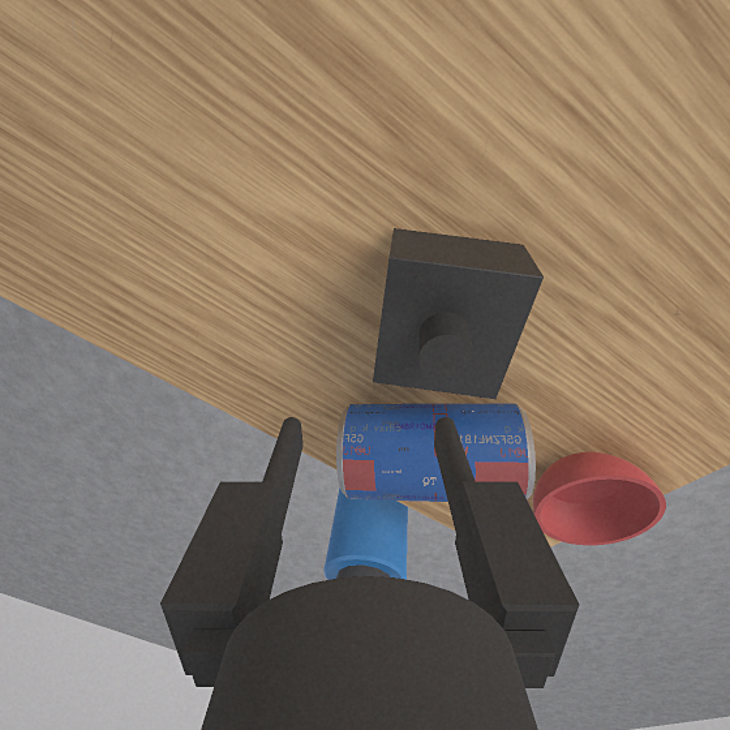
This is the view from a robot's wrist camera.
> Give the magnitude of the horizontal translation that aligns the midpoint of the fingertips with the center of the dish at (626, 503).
Approximately 21.0 centimeters
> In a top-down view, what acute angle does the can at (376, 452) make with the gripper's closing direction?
Approximately 6°
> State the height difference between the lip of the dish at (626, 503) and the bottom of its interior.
Approximately 2.9 centimeters
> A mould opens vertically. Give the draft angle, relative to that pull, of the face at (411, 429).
Approximately 17°
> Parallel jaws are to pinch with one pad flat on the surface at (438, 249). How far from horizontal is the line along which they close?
Approximately 0°
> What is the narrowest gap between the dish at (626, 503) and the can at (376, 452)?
Approximately 2.7 centimeters
